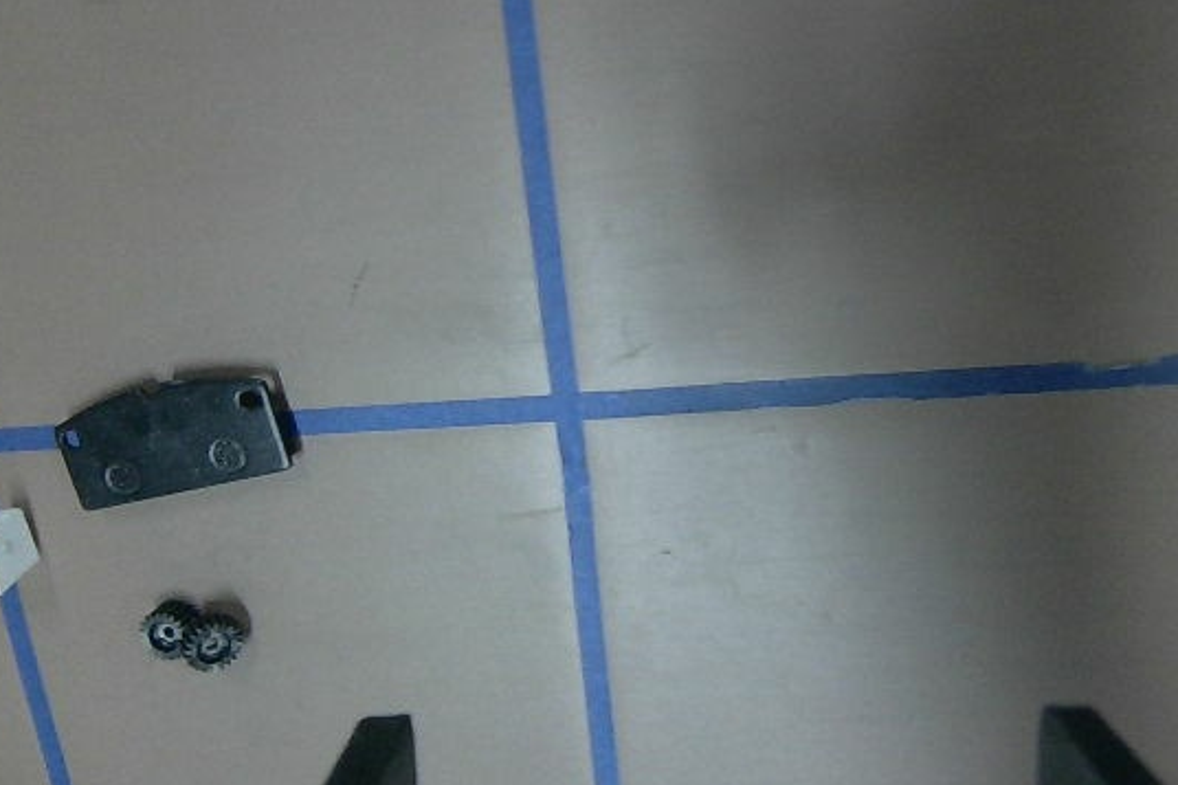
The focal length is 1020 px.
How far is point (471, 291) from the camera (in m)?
0.356
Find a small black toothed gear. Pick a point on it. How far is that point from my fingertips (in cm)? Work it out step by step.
Where the fingertips would meet: pixel (720, 732), depth ≈ 16.0 cm
Small black toothed gear: pixel (168, 627), depth ≈ 40.2 cm
Ahead = object depth − fingertip depth = 40.2 − 16.0 = 24.2 cm
Right of the fingertips ≈ -19.9 cm
Down from the fingertips ≈ 4.5 cm
Straight-line distance = √(ahead² + right² + down²) = √(24.2² + (-19.9)² + 4.5²) = 31.7 cm
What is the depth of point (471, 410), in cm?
36.8
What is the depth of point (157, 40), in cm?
34.5
